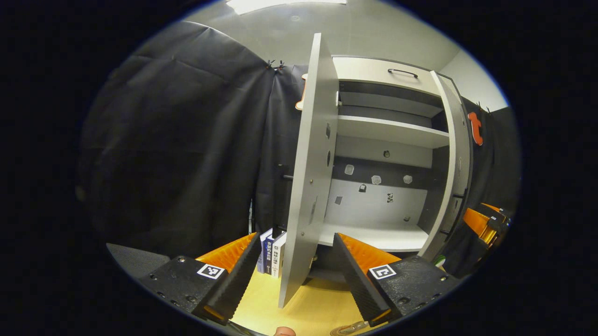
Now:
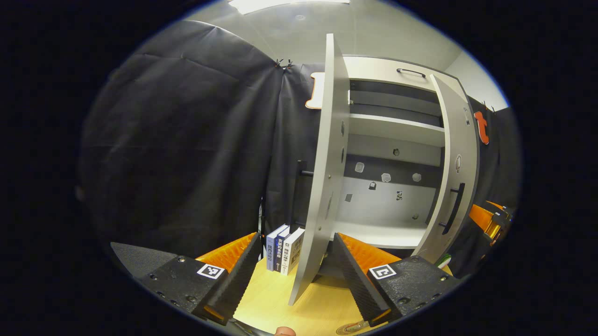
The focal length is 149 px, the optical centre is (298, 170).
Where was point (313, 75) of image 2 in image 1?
[304, 77]
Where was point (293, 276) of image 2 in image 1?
[280, 279]
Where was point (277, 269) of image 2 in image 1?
[268, 271]
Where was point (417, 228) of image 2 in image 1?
[409, 230]
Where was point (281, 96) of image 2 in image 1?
[271, 97]
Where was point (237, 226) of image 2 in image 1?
[227, 228]
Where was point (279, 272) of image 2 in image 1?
[270, 274]
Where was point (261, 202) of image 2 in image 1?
[251, 205]
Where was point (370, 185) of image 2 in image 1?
[360, 188]
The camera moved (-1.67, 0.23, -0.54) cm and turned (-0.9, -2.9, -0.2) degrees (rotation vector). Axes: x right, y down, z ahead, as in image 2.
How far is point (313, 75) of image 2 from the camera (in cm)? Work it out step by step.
In image 1: (304, 77)
Lens distortion: too large to triangulate
Depth ≈ 75.1 cm
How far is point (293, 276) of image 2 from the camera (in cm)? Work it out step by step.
In image 1: (280, 279)
Lens distortion: too large to triangulate
Depth ≈ 56.3 cm
